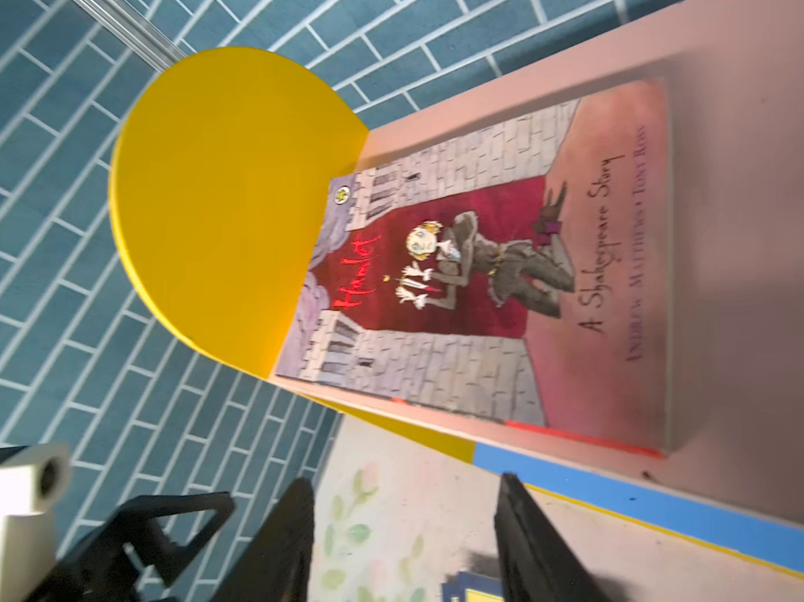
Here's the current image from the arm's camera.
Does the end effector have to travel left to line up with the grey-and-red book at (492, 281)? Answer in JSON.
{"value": false}
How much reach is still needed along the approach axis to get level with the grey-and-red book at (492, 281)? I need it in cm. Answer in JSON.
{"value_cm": 8.3}
